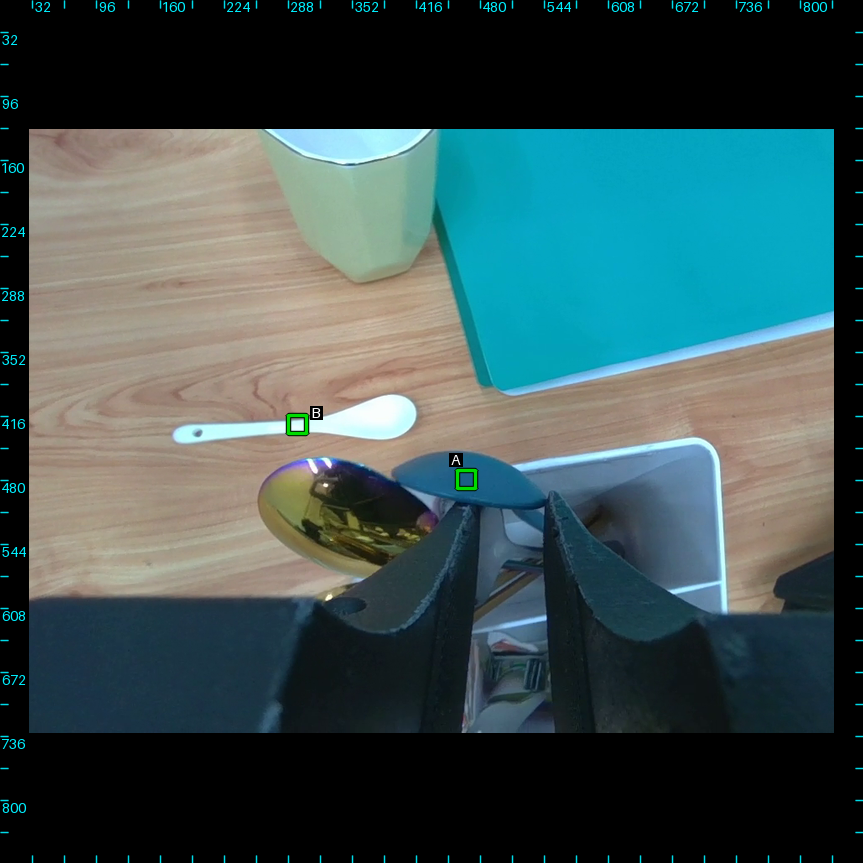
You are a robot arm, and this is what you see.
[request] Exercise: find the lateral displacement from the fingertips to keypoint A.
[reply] left by 1.1 centimetres
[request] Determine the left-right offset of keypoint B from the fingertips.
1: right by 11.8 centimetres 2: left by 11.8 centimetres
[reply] 2
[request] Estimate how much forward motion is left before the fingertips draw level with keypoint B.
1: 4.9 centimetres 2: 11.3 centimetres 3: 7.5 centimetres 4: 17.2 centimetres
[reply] 2
